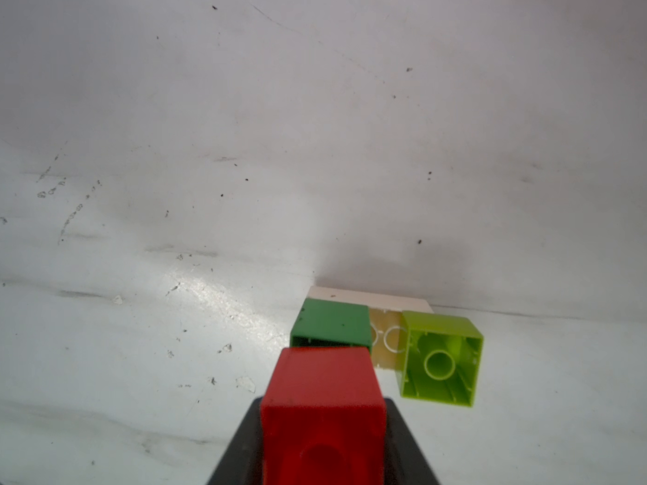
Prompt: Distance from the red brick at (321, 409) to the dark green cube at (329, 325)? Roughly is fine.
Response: Roughly 6 centimeters.

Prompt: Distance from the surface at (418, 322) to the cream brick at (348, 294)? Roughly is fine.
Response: Roughly 4 centimeters.

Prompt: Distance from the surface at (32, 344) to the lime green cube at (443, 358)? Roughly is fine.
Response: Roughly 25 centimeters.

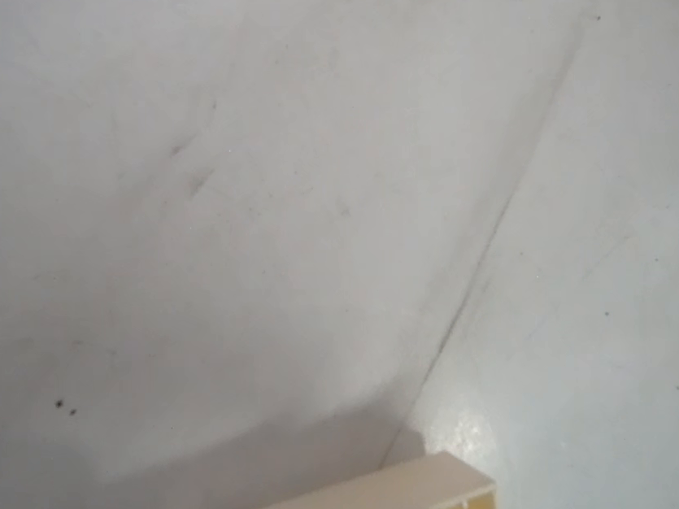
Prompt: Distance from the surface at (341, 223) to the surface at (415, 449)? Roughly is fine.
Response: Roughly 5 centimeters.

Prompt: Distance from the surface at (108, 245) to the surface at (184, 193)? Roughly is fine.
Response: Roughly 2 centimeters.

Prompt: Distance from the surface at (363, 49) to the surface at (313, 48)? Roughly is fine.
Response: Roughly 1 centimeter.

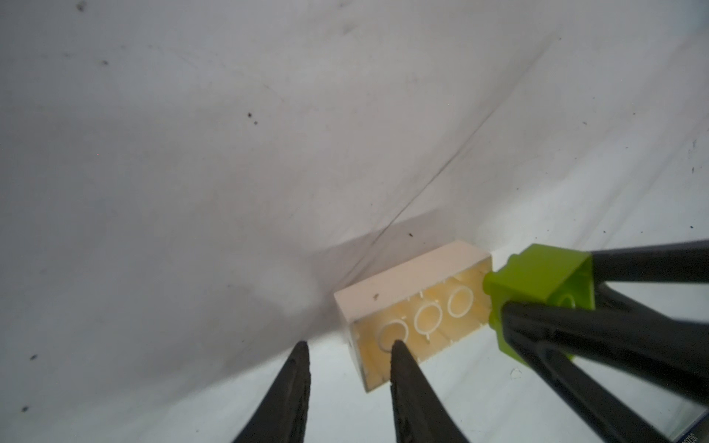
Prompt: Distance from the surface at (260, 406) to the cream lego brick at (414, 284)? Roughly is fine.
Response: Roughly 6 centimeters.

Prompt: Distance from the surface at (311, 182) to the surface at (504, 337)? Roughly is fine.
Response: Roughly 9 centimeters.

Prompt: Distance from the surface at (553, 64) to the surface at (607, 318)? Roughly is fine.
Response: Roughly 12 centimeters.

